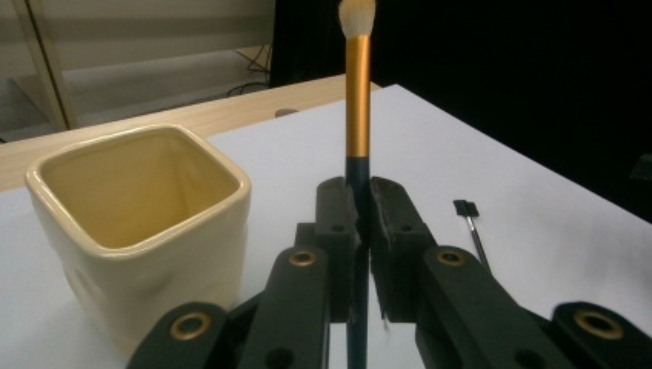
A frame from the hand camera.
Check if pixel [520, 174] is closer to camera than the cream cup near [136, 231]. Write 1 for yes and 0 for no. 0
